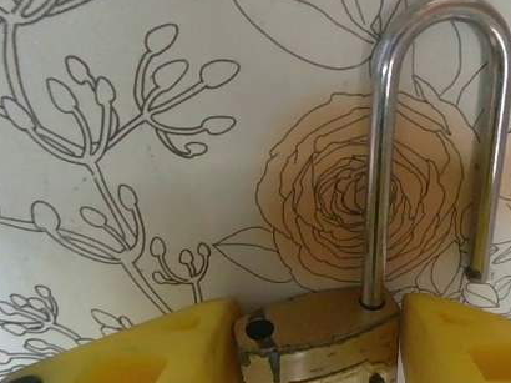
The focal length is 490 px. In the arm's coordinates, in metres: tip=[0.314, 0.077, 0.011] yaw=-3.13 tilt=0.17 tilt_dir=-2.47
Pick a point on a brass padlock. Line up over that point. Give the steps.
Brass padlock: at (315, 364)
Going straight down, the gripper lands at: (320, 318)
Gap right in the picture ≈ -0.003 m
Gap up in the picture ≈ 0.000 m
Picture right, in the arm's axes = (cos(yaw), sin(yaw)) = (cos(-3.13), sin(-3.13)) = (-1.000, -0.012)
Picture up, in the arm's axes = (-sin(yaw), cos(yaw)) = (0.012, -1.000)
Move = gap right · picture right + gap up · picture up = -0.003 · (-1.000, -0.012) + 0.000 · (0.012, -1.000) = (0.003, 0.000) m
Goal = tip + move = (0.314, 0.077) + (0.003, 0.000) = (0.317, 0.077) m
Distance to move = √(0.003² + 0.000²) = 0.003 m
Lined up to begin with (within 0.02 m)? 0.003 < 0.02, so yes
